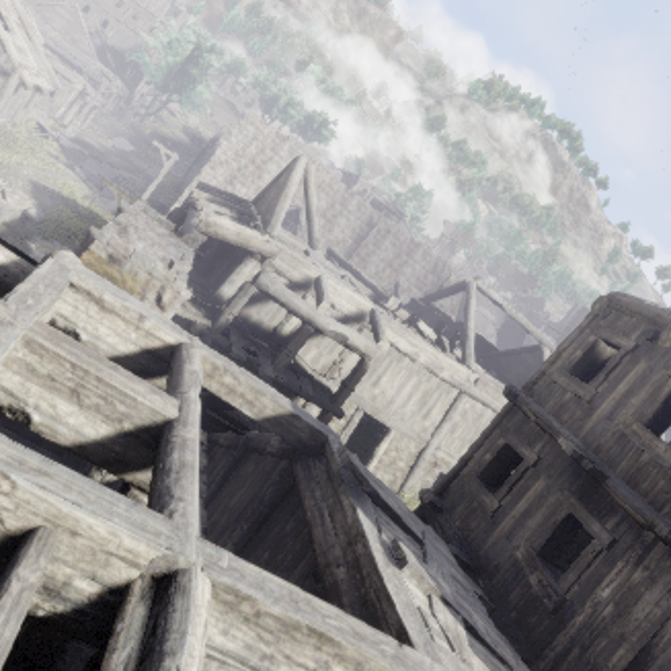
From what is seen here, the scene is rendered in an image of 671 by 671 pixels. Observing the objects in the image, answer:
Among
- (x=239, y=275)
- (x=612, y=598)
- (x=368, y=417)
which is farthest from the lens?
(x=368, y=417)

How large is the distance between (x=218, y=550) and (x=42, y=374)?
2.58 m

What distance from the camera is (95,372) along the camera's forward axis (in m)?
6.55

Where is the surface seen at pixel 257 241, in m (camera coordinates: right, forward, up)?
(-2.34, 19.90, 2.95)

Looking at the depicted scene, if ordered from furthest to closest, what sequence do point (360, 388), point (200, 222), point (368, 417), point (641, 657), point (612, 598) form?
point (368, 417), point (360, 388), point (200, 222), point (612, 598), point (641, 657)

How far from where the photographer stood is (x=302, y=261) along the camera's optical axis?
2231cm

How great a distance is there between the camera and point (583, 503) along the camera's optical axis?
10.9 m

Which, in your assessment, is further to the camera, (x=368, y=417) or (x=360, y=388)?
(x=368, y=417)

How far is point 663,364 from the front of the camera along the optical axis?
36.5 feet

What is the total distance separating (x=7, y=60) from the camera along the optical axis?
3500cm

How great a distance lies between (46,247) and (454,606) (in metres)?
23.4

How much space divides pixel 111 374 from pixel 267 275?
1354 cm

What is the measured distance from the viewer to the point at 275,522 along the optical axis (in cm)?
990

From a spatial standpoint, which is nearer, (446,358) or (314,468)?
(314,468)

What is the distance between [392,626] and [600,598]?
4.60 meters

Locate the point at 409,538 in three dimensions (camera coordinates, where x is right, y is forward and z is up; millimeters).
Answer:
(990, 8936, -2604)

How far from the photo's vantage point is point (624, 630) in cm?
900

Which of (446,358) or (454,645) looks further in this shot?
(446,358)

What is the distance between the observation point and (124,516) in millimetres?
4891

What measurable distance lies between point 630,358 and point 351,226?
89.6 ft

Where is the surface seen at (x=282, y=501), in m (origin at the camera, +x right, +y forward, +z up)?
(-0.76, 10.09, -2.39)

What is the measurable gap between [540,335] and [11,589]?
1103 inches

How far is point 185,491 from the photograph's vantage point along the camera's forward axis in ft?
18.6
